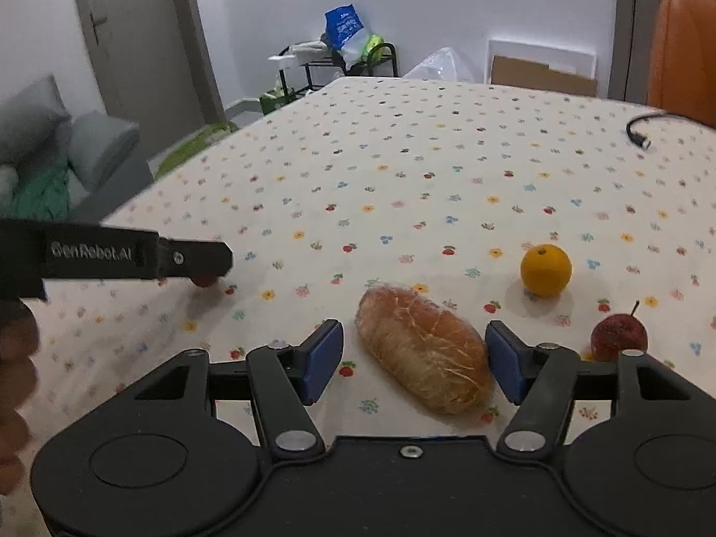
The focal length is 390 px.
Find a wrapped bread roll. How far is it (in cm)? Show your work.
Position in the image: (424, 355)
Edges: (396, 383), (454, 314)
Size in the image = √((454 − 396)² + (383 − 314)²) = 90 px
Physical size ≈ 3.7 cm
Depth = focal length × physical size / size in the image = 390 × 3.7 / 90 = 16.0 cm
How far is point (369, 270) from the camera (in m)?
0.210
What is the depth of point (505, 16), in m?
1.405
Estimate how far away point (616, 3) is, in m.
1.148
